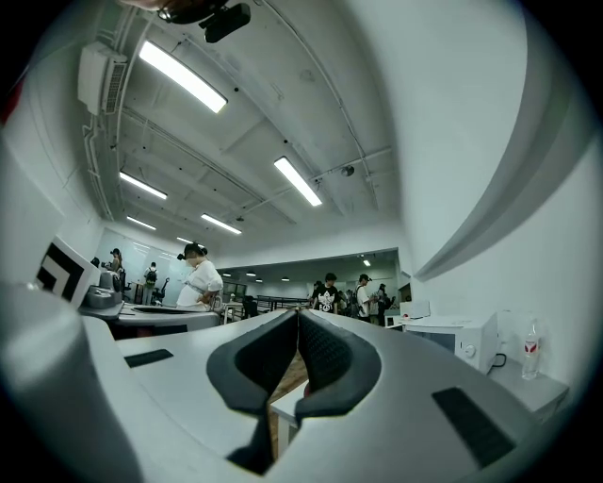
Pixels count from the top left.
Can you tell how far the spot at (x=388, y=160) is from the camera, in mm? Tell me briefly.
The spot at (x=388, y=160) is at a depth of 1838mm.
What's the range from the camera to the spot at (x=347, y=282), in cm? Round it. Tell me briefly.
The camera sees the spot at (x=347, y=282) at a depth of 513cm.
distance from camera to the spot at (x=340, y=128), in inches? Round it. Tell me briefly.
The range from the camera to the spot at (x=340, y=128) is 65in.
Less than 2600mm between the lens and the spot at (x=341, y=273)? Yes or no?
no
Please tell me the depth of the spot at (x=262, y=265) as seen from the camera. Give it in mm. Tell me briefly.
The spot at (x=262, y=265) has a depth from the camera of 4671mm.
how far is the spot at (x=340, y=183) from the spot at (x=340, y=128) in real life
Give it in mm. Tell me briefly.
The 3D distance between the spot at (x=340, y=128) and the spot at (x=340, y=183) comes to 1063mm.
